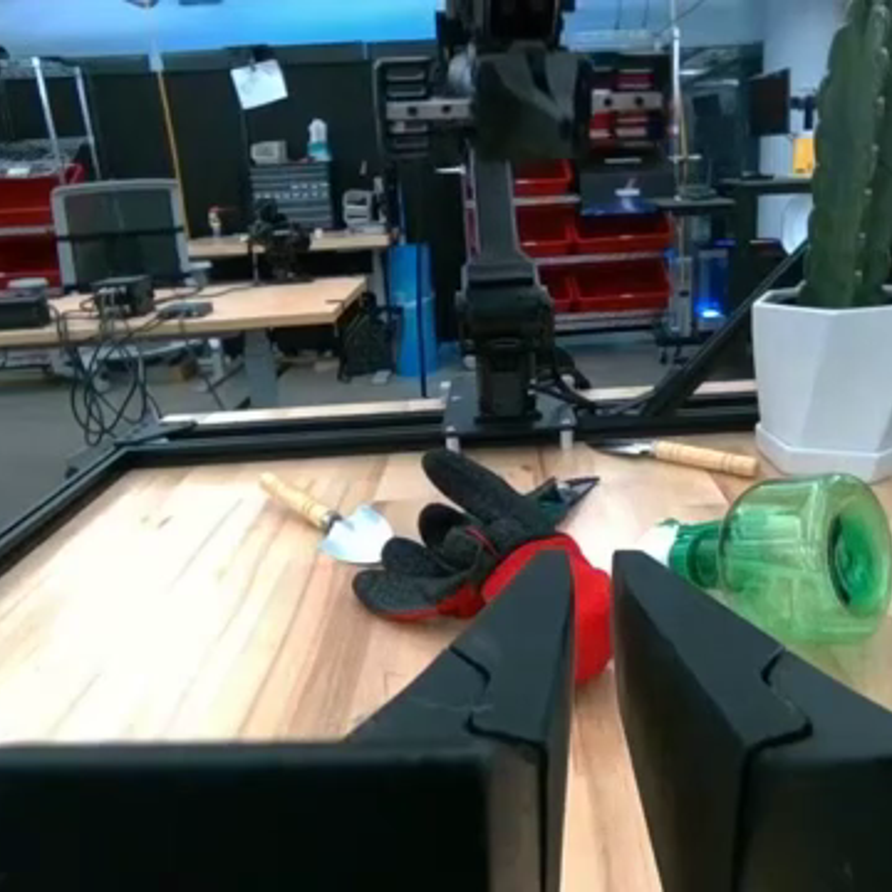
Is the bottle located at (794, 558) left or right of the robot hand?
Right
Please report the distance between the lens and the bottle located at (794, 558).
39.8 centimeters
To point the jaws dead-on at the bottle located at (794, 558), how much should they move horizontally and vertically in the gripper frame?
Right: 12.4 centimeters / down: 13.0 centimeters
